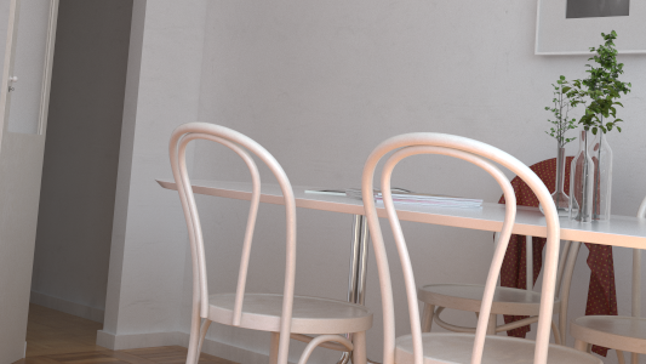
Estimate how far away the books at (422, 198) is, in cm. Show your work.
Opposite edges: (346, 196), (483, 201)
True size ≈ 32.4 cm
Apparent size = √((483 - 346)² + (201 - 196)²) = 137 px
Focal length ≈ 1070 px
Depth = focal length · true size / apparent size = 1070 · 32.4 / 137 = 253.1 cm
